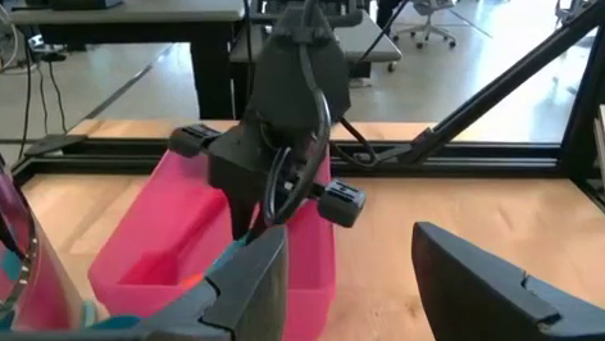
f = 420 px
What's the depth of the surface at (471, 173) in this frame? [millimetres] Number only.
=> 547
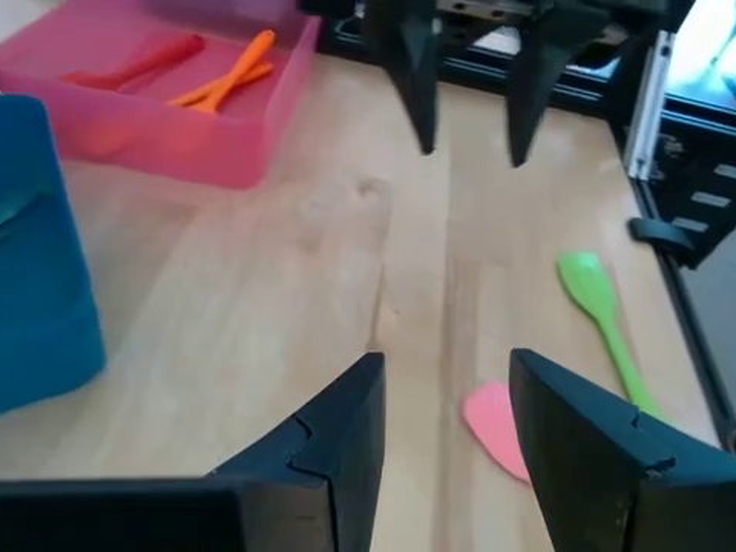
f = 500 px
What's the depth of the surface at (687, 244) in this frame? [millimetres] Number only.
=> 418
